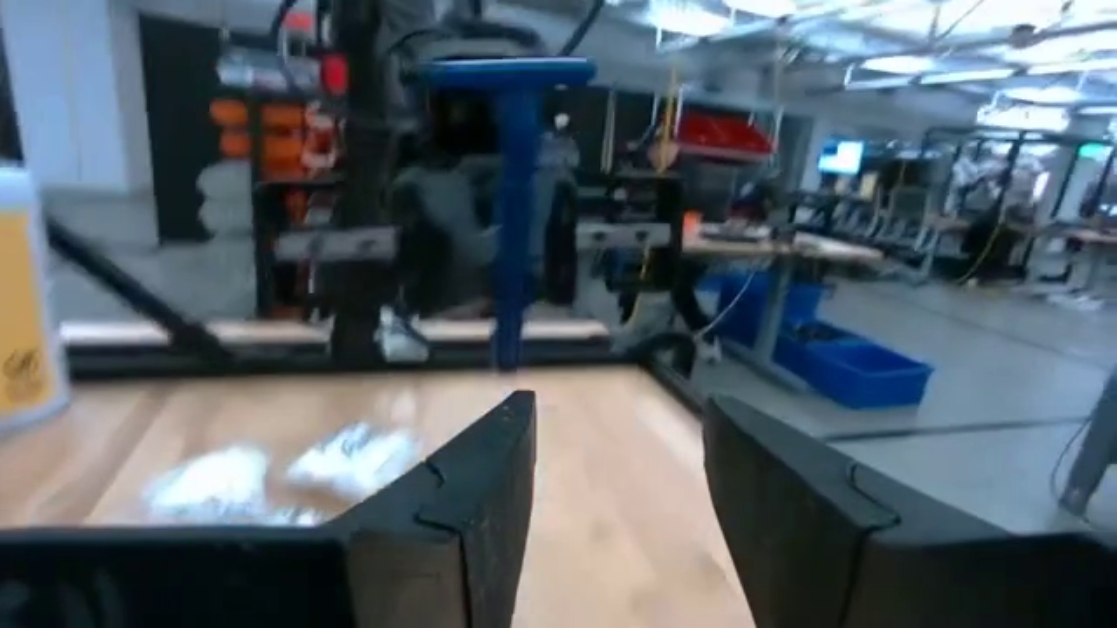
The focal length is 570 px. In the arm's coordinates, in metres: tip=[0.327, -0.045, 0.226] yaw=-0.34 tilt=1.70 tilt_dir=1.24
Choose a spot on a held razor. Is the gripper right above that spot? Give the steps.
Held razor: at (512, 208)
Going straight down, the gripper lands: below the image
Offset right in the image ≈ -0.028 m
Offset up in the image ≈ 0.068 m
Image right, in the arm's axes = (cos(yaw), sin(yaw)) = (cos(-0.34), sin(-0.34)) = (0.943, -0.333)
Image up, in the arm's axes = (-sin(yaw), cos(yaw)) = (0.333, 0.943)
Move = offset right * image right + offset up * image up = -0.028 * (0.943, -0.333) + 0.068 * (0.333, 0.943) = (-0.004, 0.073) m
Goal = tip + move = (0.327, -0.045) + (-0.004, 0.073) = (0.323, 0.028) m
Distance to move = sqrt((-0.004)^2 + 0.073^2) = 0.073 m
Lined up (within 0.02 m)? 0.073 >= 0.02, so no
